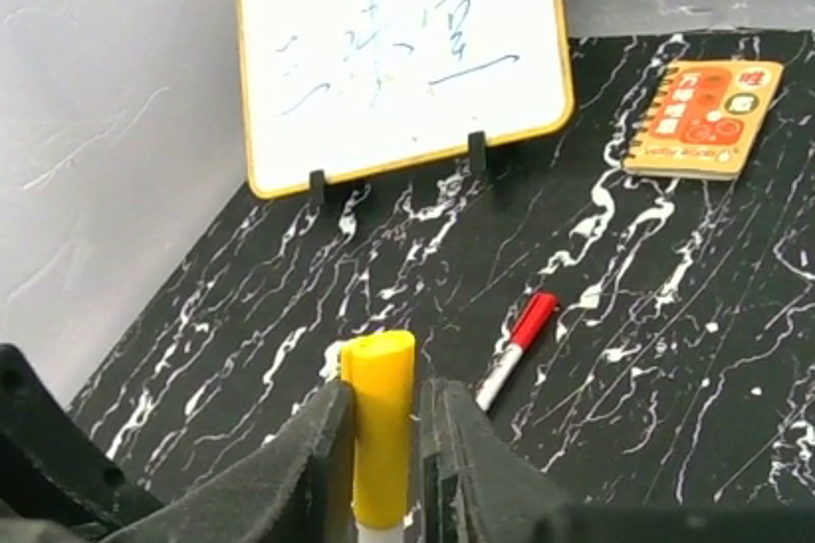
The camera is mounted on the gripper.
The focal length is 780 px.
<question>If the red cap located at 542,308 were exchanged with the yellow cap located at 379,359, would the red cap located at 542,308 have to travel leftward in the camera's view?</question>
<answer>yes</answer>
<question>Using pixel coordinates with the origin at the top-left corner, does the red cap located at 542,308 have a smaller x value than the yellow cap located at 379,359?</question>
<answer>no</answer>
